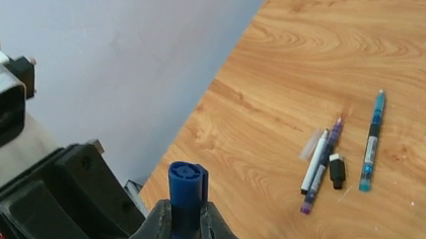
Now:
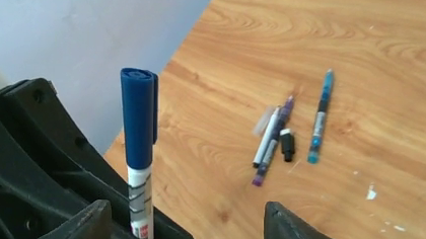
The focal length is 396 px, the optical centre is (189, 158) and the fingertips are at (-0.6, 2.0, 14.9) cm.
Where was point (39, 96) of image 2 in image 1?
[87, 162]
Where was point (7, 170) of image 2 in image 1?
out of view
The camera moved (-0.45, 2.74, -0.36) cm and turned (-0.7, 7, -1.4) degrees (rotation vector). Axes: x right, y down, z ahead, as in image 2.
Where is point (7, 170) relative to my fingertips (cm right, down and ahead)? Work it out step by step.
Same point in image 1: out of view, so can't triangulate
Depth ≈ 17.7 cm
Right of the camera = (x - centre x) × depth / focal length = (7 - 189) × 17.7 / 396 = -8.1 cm
Down from the camera = (y - centre y) × depth / focal length = (170 - 158) × 17.7 / 396 = 0.5 cm
Offset = (right, down, depth) - fingertips = (-8.1, 0.5, 17.7) - (-0.6, 2.0, 14.9) = (-7.5, -1.5, 2.8) cm
Between the fingers? no
